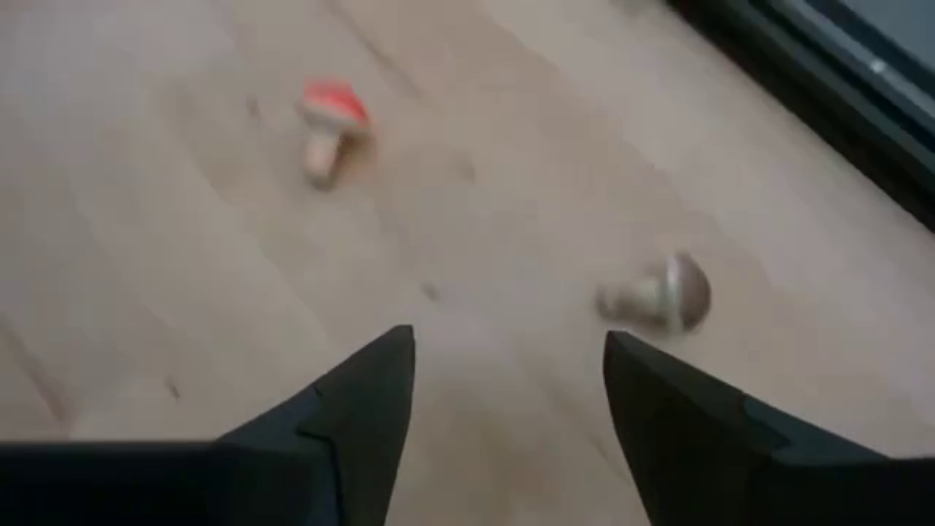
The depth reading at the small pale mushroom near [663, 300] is 0.18 meters.
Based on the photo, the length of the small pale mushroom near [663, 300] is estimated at 0.04 meters.
